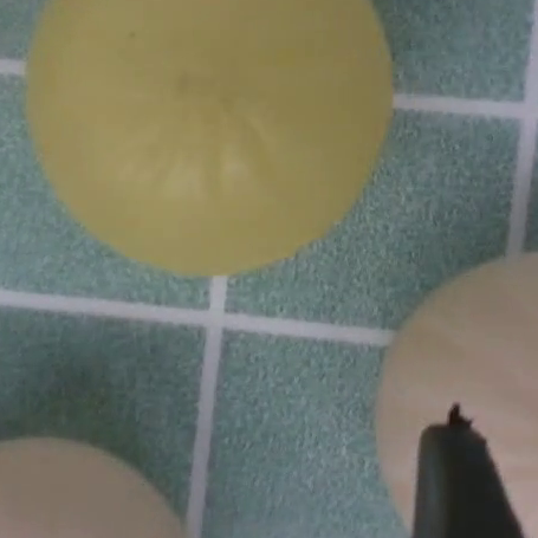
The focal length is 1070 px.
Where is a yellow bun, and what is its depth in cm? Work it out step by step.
Pixel: (213, 72)
Edges: (35, 31), (379, 146)
Size in the image = √((379 − 35)² + (146 − 31)²) = 363 px
Physical size ≈ 5.3 cm
Depth = focal length × physical size / size in the image = 1070 × 5.3 / 363 = 15.6 cm
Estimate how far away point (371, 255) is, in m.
0.180
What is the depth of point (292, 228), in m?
0.155
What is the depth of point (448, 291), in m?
0.160
